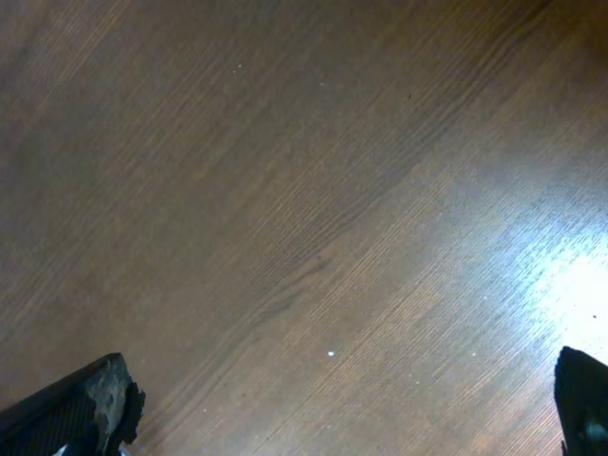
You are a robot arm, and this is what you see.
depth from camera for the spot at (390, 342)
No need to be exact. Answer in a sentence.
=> It's about 0.38 metres away.
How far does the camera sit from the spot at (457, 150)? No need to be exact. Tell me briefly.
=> Roughly 0.35 metres.
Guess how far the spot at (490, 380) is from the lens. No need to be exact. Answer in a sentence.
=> It's about 0.37 metres away.
